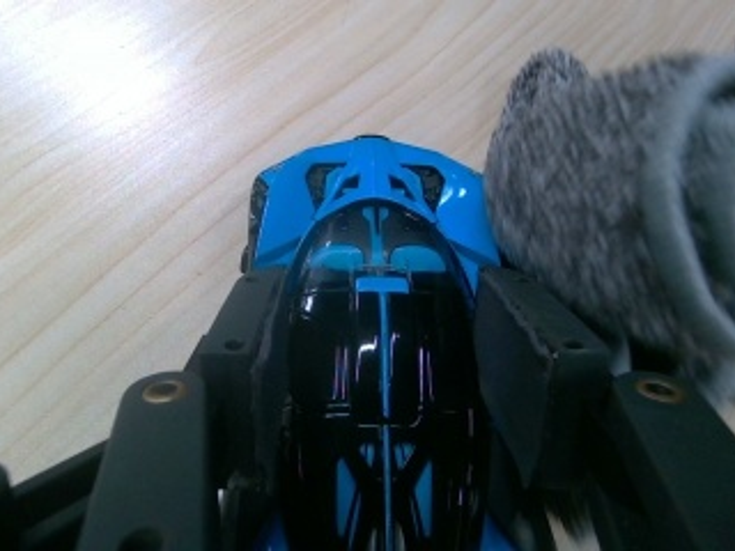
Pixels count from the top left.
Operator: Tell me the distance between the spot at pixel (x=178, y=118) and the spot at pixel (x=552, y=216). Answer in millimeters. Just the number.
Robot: 140
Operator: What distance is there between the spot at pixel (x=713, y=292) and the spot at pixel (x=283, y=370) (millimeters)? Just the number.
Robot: 67
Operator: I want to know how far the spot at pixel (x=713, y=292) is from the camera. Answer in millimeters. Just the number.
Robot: 76
